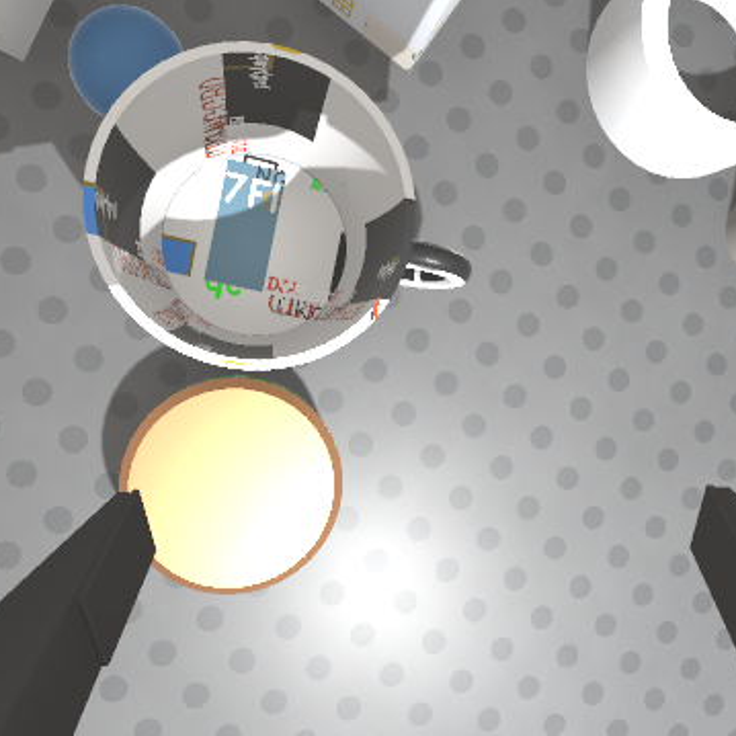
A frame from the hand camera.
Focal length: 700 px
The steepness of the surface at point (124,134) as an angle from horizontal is 88 deg.
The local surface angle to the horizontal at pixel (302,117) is 84 deg.
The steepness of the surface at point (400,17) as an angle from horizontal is 90 deg.
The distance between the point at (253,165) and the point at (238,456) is 12.2 cm.
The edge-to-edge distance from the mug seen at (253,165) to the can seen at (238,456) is 1.0 cm.
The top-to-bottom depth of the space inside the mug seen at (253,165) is 8.5 cm.
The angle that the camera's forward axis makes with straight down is 9 deg.
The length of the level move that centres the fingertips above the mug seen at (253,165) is 8.0 cm.
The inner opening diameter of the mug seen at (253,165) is 9.3 cm.
